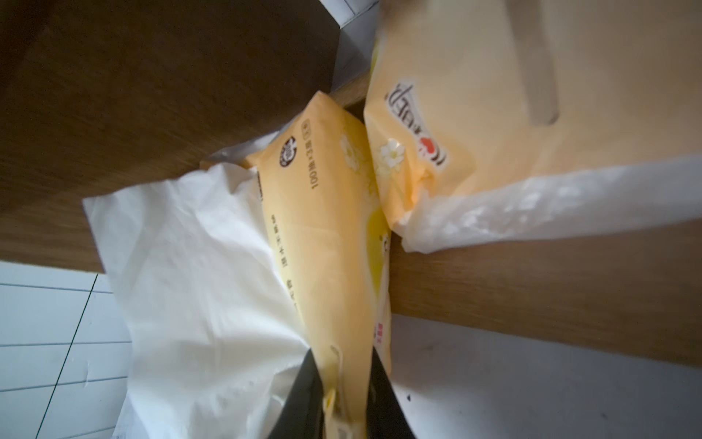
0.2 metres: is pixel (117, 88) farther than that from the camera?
nope
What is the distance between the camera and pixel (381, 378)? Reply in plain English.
That's 0.075 metres.
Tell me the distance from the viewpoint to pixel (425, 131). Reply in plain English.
About 0.065 metres from the camera.
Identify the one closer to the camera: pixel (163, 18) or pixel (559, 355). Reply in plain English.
Pixel (559, 355) sits closer.
